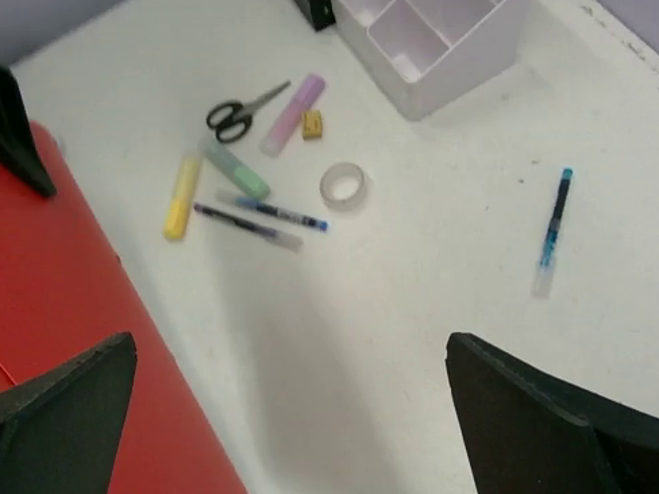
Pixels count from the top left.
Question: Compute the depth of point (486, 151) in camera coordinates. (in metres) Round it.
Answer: 0.59

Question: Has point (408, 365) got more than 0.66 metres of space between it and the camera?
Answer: No

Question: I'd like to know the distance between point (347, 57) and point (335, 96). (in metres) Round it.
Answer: 0.06

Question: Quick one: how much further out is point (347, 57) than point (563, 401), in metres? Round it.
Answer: 0.58

